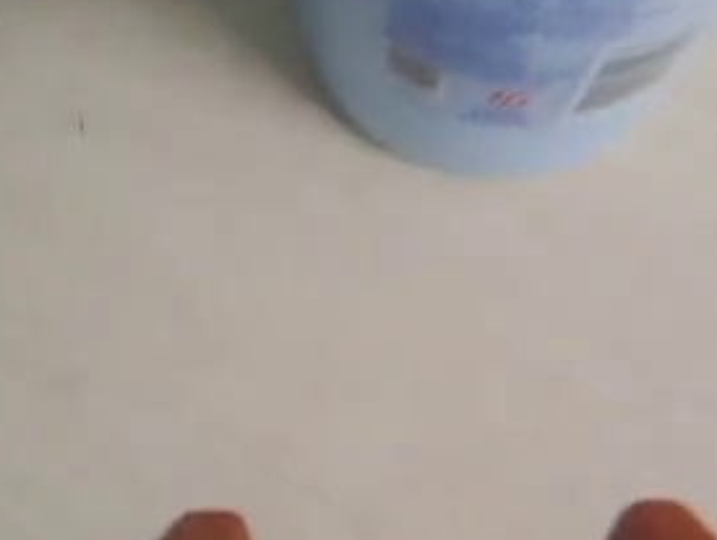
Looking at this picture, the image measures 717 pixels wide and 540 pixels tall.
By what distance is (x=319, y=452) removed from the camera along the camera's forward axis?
26.2cm

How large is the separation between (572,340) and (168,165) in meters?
0.093

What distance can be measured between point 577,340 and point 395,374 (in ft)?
0.129

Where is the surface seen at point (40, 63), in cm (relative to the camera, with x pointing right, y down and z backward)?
(-6.7, -4.4, -27.5)

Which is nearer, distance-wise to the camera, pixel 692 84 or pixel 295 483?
pixel 295 483

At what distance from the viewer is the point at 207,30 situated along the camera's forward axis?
0.278m

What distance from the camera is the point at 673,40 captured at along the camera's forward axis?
0.678ft

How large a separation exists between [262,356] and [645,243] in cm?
8.5

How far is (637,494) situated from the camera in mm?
264

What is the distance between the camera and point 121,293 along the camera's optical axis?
10.50 inches

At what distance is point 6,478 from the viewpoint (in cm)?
25.9

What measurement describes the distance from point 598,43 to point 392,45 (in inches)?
1.51

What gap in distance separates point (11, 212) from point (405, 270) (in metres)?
0.082

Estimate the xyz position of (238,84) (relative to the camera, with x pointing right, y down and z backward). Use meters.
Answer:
(-0.026, -0.040, -0.276)

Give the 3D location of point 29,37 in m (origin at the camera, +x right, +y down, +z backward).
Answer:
(-0.069, -0.049, -0.276)

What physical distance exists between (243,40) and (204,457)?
0.293 ft

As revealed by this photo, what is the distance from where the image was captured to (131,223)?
270 millimetres

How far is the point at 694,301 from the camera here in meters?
0.272

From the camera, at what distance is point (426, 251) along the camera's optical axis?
0.890 ft
